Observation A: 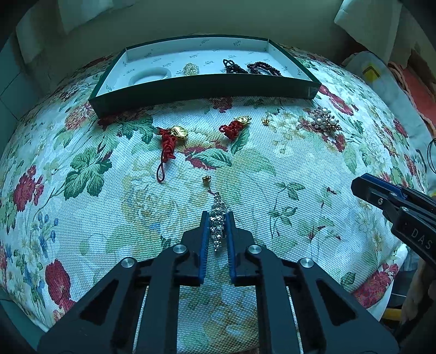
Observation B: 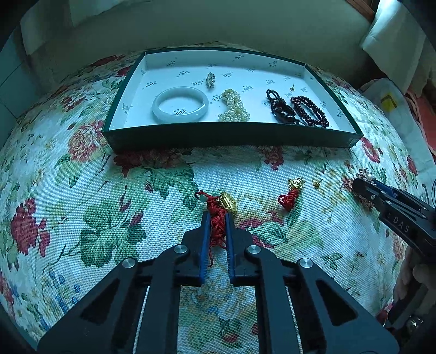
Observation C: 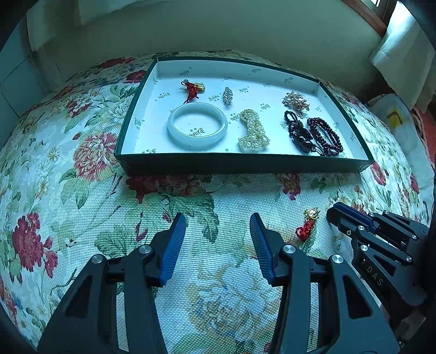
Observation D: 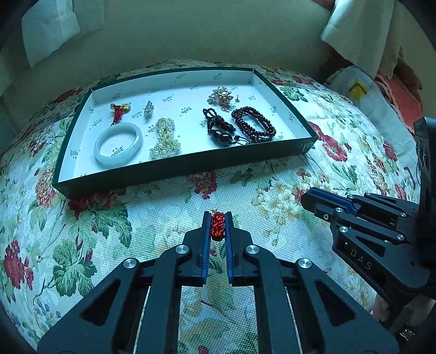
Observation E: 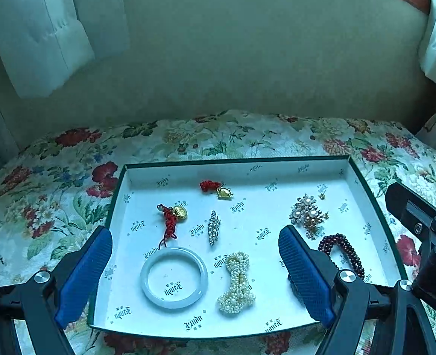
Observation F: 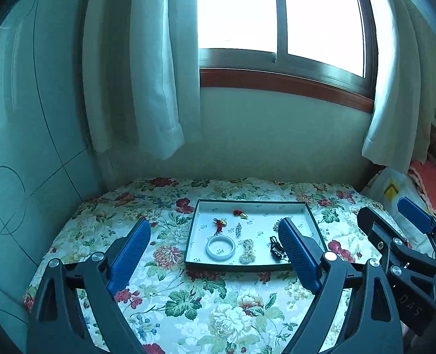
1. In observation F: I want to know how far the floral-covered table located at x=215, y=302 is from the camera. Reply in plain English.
Approximately 27.2 cm.
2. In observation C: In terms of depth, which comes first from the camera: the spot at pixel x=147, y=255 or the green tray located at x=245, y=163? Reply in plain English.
The spot at pixel x=147, y=255 is nearer the lens.
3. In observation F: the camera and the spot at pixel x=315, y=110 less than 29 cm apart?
no
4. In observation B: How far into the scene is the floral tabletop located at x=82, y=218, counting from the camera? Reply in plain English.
It's about 11.6 cm away.
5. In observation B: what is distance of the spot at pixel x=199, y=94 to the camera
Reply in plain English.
19.5 cm from the camera.
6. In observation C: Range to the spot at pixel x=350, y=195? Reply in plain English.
The spot at pixel x=350, y=195 sits about 17.3 cm away.
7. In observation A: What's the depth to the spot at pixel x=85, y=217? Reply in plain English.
11.8 cm or so.
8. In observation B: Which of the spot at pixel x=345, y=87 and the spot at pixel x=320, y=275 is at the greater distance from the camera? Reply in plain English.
It would be the spot at pixel x=345, y=87.
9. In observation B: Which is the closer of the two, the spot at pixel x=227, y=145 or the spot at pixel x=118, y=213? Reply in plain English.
The spot at pixel x=118, y=213 is closer to the camera.
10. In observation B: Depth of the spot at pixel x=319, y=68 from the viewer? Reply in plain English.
It's roughly 42.1 cm from the lens.
